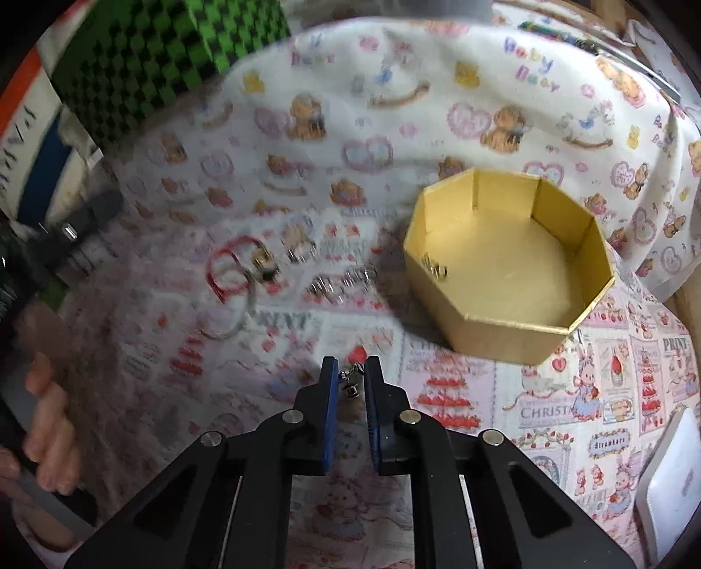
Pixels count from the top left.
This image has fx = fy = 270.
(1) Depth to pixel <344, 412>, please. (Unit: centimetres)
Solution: 13.4cm
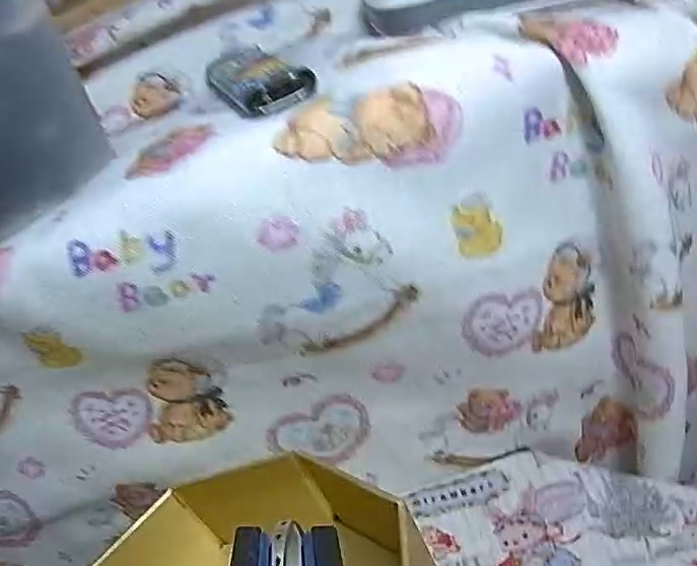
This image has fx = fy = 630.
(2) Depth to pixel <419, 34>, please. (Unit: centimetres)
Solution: 18.1cm
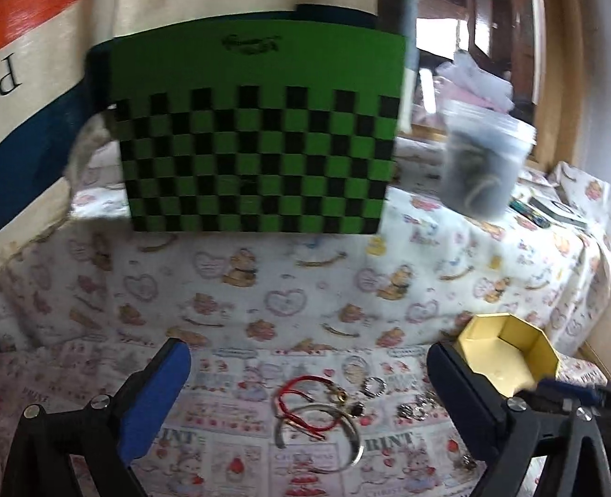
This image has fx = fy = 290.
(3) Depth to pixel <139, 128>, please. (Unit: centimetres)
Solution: 14.0cm
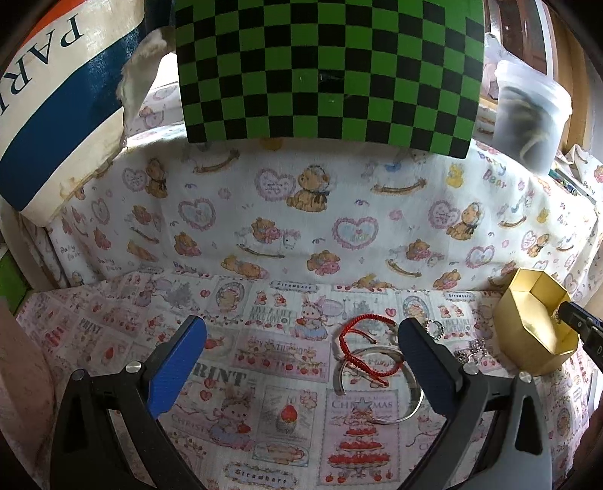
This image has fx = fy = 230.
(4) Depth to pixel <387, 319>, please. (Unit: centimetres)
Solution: 18.6cm
